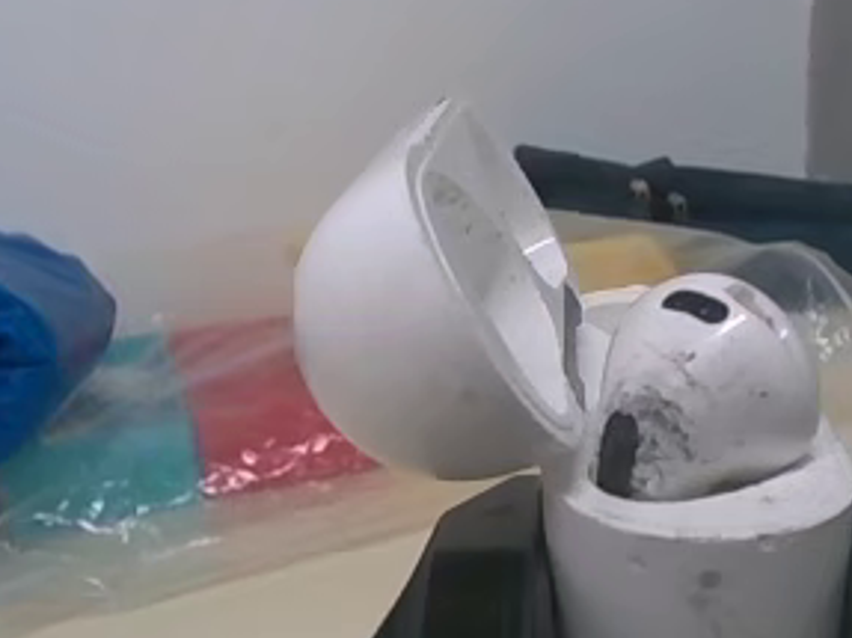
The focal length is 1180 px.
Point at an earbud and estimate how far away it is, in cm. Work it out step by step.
Location: (708, 410)
Opposite edges: (706, 274), (706, 494)
Span in the image = 494 - 274 = 220 px
True span ≈ 1.4 cm
Depth = focal length * true span / span in the image = 1180 * 1.4 / 220 = 7.5 cm
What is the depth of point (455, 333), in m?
0.07
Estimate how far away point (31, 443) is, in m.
0.42
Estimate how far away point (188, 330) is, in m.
0.57
